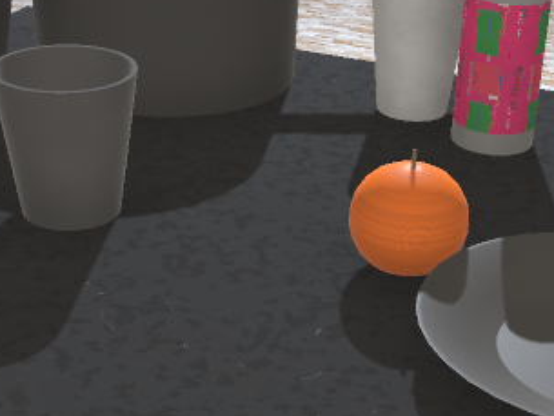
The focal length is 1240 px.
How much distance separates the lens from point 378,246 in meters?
0.653

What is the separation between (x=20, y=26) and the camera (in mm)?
1055

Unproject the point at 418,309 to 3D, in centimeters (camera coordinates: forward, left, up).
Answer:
(60.1, -6.9, -5.0)

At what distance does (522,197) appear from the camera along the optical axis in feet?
2.553

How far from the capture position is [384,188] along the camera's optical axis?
25.70 inches

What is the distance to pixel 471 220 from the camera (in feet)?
2.444

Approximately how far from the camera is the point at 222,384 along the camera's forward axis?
0.579 m

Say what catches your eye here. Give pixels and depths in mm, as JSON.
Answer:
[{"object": "bottle", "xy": [504, 26], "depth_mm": 800}, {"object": "pot", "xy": [197, 2], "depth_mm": 848}]

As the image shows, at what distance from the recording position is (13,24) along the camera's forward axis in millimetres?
1059

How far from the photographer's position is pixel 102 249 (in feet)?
2.288

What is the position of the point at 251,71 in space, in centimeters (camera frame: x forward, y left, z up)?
(89.2, 1.8, 9.7)
